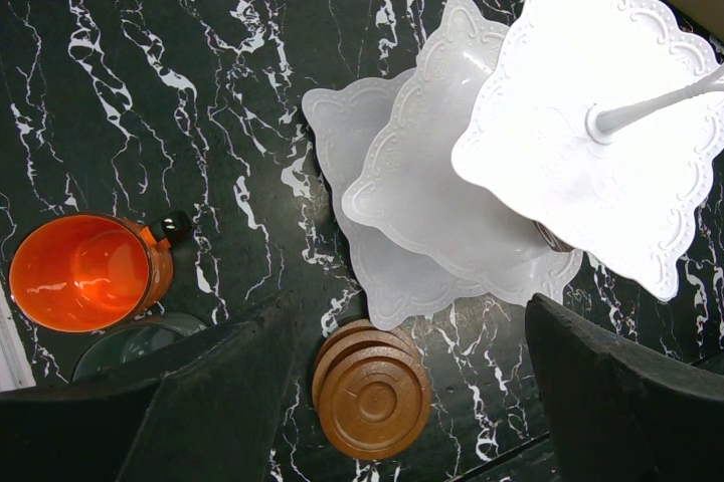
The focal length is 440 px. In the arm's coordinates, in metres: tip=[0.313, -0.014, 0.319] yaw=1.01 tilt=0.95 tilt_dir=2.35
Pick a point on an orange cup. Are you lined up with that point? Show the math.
Orange cup: at (92, 265)
Where the gripper would land if it went straight down: (320, 273)
Error right in the picture ~ -0.196 m
Error up in the picture ~ 0.008 m
Picture right, in the arm's axes = (cos(yaw), sin(yaw)) = (cos(1.01), sin(1.01)) = (0.532, 0.847)
Picture up, in the arm's axes = (-sin(yaw), cos(yaw)) = (-0.847, 0.532)
Move = error right * picture right + error up * picture up = -0.196 * (0.532, 0.847) + 0.008 * (-0.847, 0.532) = (-0.111, -0.162) m
Goal = tip + move = (0.313, -0.014) + (-0.111, -0.162) = (0.202, -0.176) m
Distance to move = sqrt((-0.111)**2 + (-0.162)**2) = 0.196 m
Lined up (within 0.02 m)? 0.196 >= 0.02, so no
